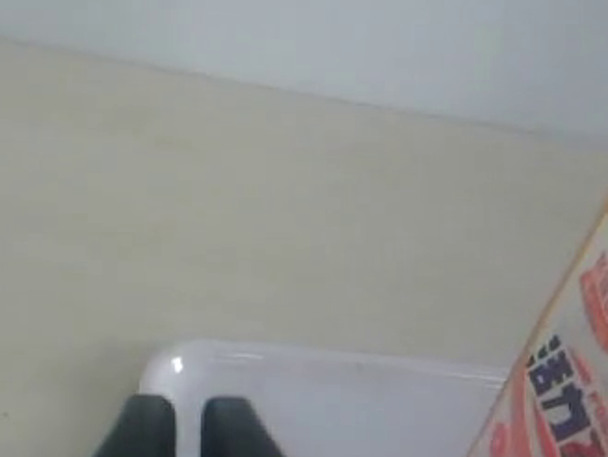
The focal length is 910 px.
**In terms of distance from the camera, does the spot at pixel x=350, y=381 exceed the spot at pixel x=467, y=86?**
Nope

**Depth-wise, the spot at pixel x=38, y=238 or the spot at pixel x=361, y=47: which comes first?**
The spot at pixel x=38, y=238

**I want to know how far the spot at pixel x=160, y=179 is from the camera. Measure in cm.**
~54.5cm

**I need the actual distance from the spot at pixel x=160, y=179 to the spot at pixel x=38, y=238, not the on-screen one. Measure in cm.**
~9.5cm

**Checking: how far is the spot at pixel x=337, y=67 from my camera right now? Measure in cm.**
~63.6cm

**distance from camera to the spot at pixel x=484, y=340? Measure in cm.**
~47.3cm

